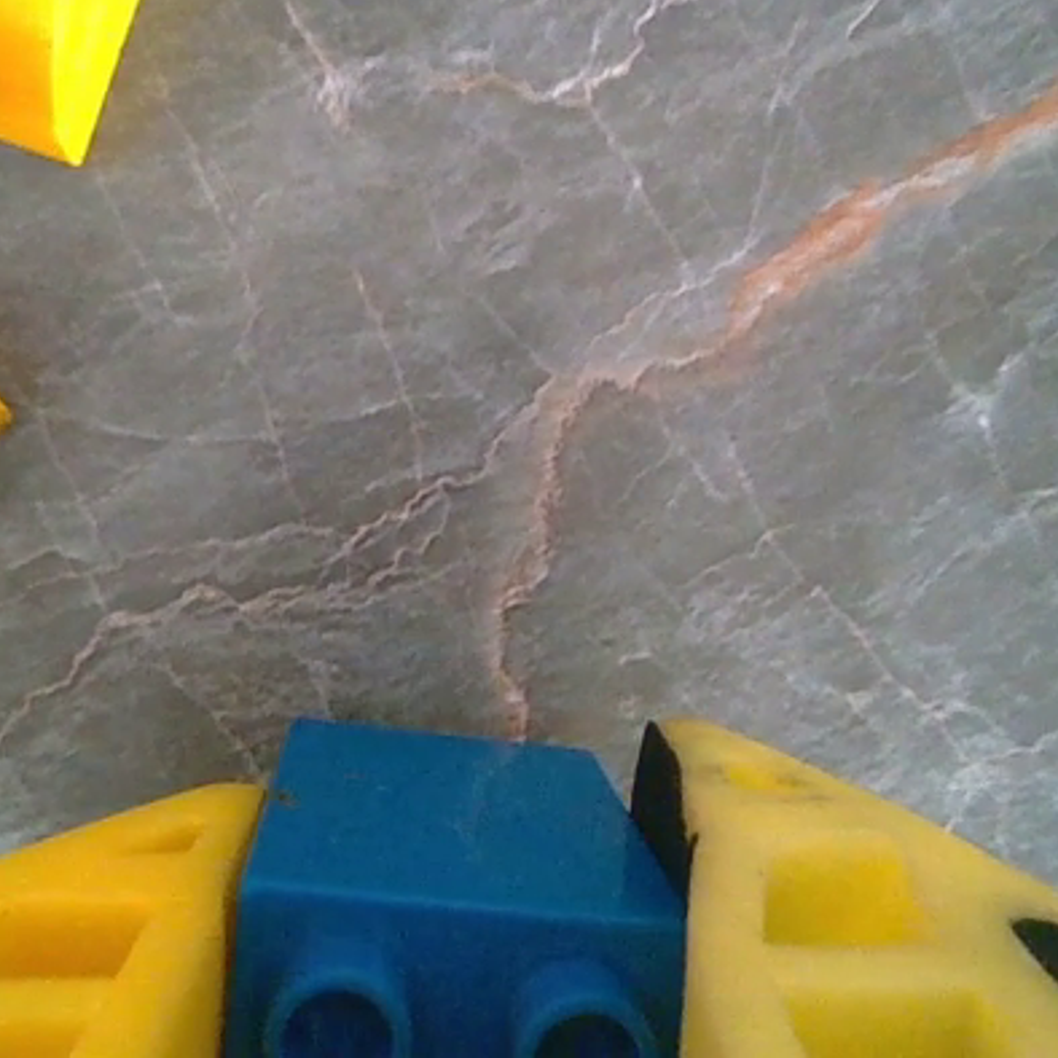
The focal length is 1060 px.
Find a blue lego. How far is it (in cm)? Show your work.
Location: (455, 898)
Endpoints: (240, 888), (669, 888)
Apparent size = 669 - 240 = 429 px
True size ~ 2.9 cm
Distance from the camera = focal length * true size / apparent size = 1060 * 2.9 / 429 = 7.2 cm
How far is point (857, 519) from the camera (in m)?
0.117
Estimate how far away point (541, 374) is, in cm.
11.5
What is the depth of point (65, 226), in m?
0.112
